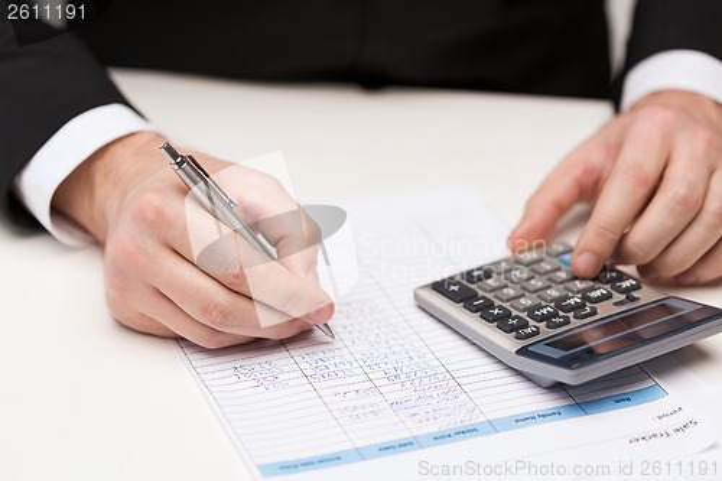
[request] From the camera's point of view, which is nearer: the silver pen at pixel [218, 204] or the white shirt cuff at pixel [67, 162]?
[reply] silver pen
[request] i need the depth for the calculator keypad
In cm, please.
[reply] 65.9
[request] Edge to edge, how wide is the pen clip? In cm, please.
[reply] 0.4
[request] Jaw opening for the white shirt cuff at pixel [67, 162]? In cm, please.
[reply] 6.9
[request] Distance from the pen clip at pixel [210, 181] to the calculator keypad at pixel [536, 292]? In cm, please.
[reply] 15.7
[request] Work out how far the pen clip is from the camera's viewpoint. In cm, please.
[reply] 62.3
